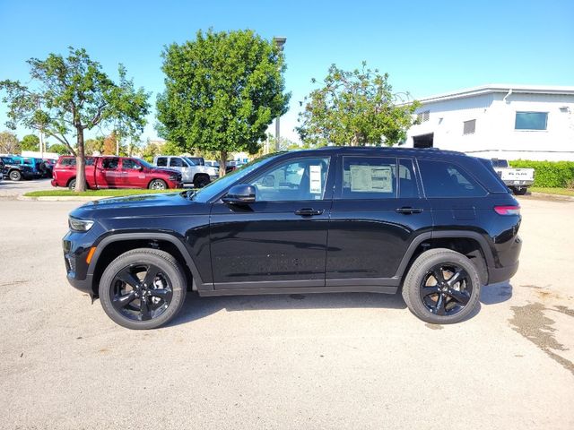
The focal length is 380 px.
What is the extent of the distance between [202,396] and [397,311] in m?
2.42

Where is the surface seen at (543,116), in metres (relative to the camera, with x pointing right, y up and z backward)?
(16.13, 6.18, -23.83)

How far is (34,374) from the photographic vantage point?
2930mm

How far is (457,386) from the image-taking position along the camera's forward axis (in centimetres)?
285

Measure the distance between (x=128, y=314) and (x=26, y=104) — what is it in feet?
49.9

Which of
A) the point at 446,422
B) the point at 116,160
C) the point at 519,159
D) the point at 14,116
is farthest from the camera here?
the point at 519,159

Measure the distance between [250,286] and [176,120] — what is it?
16586 mm

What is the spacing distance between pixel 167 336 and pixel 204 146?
1563cm

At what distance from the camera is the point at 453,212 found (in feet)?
12.7

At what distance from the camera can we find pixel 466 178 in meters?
4.05

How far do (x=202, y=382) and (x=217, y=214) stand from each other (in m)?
1.48

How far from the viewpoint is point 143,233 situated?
3.60 meters

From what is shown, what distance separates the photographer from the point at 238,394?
2.73 m

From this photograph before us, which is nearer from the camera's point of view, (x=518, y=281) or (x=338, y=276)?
(x=338, y=276)

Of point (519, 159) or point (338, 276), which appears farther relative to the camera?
point (519, 159)

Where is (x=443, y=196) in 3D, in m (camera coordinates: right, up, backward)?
(1.64, 0.19, -3.96)

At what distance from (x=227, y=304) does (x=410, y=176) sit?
2.49 m

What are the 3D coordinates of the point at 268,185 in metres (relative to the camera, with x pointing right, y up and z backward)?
(-0.19, 0.29, -3.81)

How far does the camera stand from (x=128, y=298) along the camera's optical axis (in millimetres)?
3660

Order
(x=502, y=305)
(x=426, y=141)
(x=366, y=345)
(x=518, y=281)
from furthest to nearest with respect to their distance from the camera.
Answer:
1. (x=426, y=141)
2. (x=518, y=281)
3. (x=502, y=305)
4. (x=366, y=345)

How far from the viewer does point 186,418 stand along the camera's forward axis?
8.13 feet

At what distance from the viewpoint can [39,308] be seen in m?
4.16

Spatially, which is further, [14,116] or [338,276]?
[14,116]
